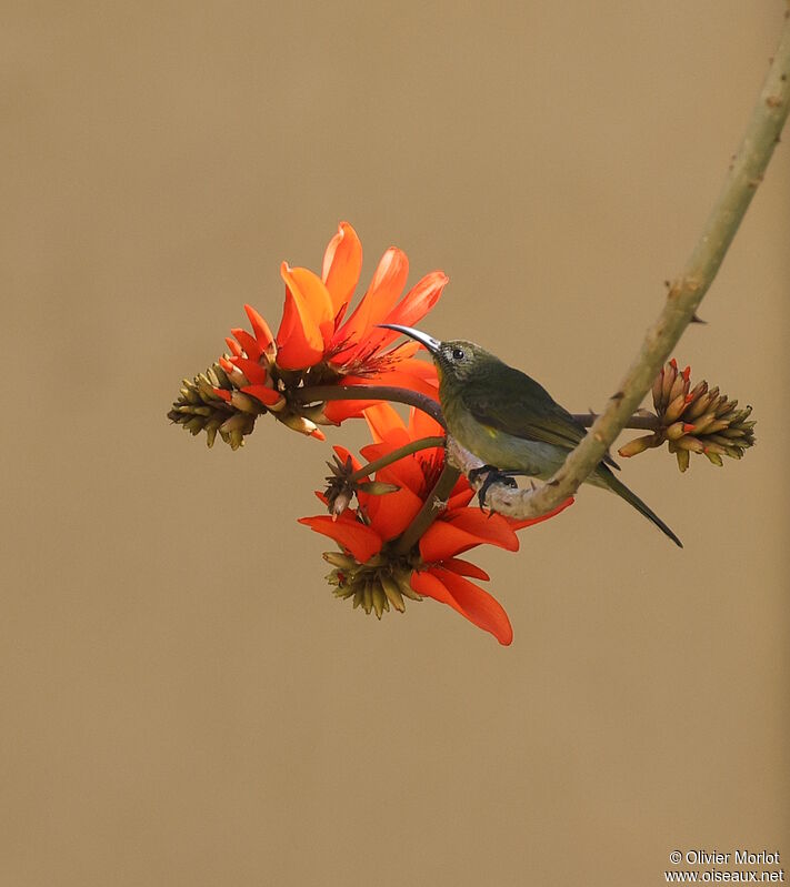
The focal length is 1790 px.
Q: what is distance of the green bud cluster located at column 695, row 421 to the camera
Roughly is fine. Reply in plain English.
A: The estimated depth of the green bud cluster located at column 695, row 421 from the camera is 523 mm.
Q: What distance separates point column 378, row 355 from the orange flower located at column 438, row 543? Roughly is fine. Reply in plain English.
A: The Euclidean distance from point column 378, row 355 to the orange flower located at column 438, row 543 measures 70 mm.
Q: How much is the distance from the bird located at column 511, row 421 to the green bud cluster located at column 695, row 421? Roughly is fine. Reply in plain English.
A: The bird located at column 511, row 421 and the green bud cluster located at column 695, row 421 sit about 65 mm from each other.
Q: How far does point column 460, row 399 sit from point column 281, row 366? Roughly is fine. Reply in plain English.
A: The actual distance between point column 281, row 366 and point column 460, row 399 is close to 56 mm.
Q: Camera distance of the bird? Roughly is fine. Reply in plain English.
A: The bird has a depth from the camera of 564 mm.
